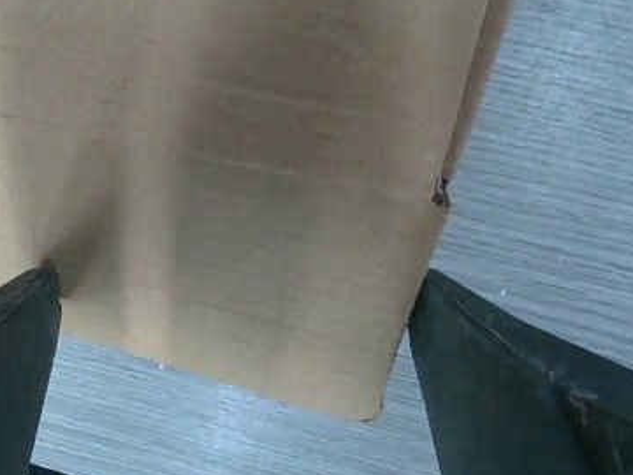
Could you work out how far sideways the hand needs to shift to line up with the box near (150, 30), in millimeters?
Estimate: 13 millimeters to the left.
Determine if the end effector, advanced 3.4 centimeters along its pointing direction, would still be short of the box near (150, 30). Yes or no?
no
